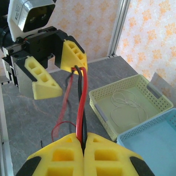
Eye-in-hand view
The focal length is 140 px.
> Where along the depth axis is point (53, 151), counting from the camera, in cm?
The depth is 6.9 cm.
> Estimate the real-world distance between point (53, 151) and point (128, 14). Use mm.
Estimated: 846 mm.
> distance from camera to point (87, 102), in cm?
About 65.4 cm from the camera.
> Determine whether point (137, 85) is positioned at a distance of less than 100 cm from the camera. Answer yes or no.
yes
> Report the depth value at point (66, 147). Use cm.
That's 7.2 cm.
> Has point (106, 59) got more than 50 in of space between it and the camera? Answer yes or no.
no
